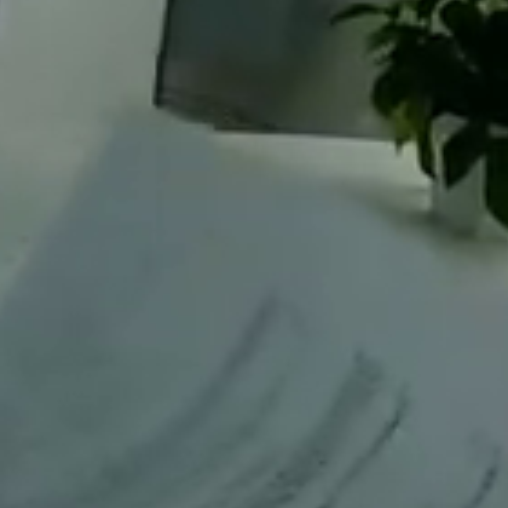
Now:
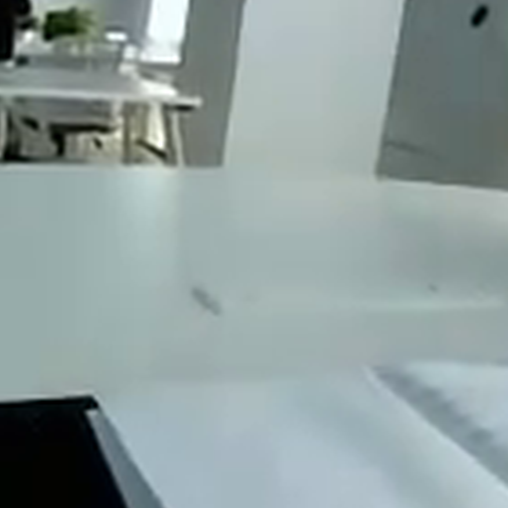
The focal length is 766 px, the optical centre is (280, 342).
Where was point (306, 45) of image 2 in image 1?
out of view
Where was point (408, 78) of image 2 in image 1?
[186, 29]
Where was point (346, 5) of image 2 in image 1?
out of view
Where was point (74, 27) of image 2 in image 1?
out of view
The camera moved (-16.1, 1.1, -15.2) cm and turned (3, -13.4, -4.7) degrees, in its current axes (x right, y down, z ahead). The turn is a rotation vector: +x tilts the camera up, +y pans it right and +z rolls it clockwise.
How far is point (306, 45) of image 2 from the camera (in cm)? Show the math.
In image 1: out of view, so can't triangulate
Estimated depth ≈ 290.5 cm
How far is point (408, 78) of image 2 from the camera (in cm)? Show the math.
In image 1: (186, 29)
Lens distortion: too large to triangulate
Estimated depth ≈ 373.4 cm
